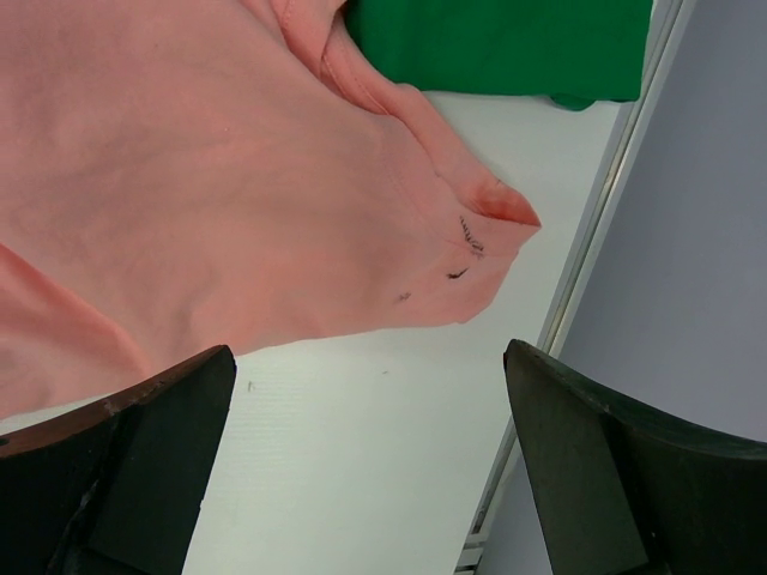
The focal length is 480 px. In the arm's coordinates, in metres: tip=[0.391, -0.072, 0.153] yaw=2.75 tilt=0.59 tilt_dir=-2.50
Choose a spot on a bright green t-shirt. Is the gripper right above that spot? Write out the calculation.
Bright green t-shirt: at (503, 42)
Going straight down, the gripper lands at: (310, 261)
Gap right in the picture ≈ 0.101 m
Gap up in the picture ≈ 0.101 m
Picture right, in the arm's axes = (cos(yaw), sin(yaw)) = (cos(2.75), sin(2.75)) = (-0.924, 0.382)
Picture up, in the arm's axes = (-sin(yaw), cos(yaw)) = (-0.382, -0.924)
Move = gap right × picture right + gap up × picture up = 0.101 × (-0.924, 0.382) + 0.101 × (-0.382, -0.924) = (-0.132, -0.055) m
New position = tip + move = (0.391, -0.072) + (-0.132, -0.055) = (0.259, -0.127) m
Length of the move = √((-0.132)² + (-0.055)²) = 0.143 m
Lined up (within 0.02 m)? 0.143 ≥ 0.02, so no
